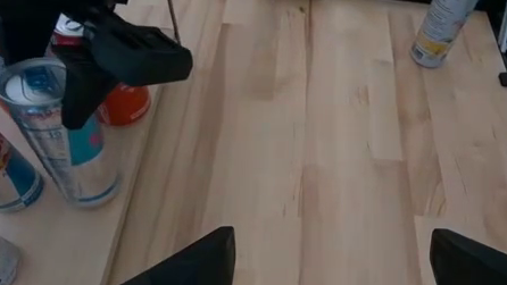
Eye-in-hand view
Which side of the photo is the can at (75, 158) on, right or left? left
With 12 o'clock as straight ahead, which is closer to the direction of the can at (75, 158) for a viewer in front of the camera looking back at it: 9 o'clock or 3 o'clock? 3 o'clock
